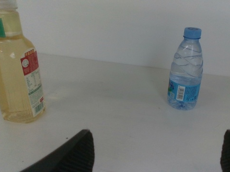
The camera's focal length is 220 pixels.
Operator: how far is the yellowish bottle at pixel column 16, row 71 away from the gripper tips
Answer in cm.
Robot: Around 30.4 cm.
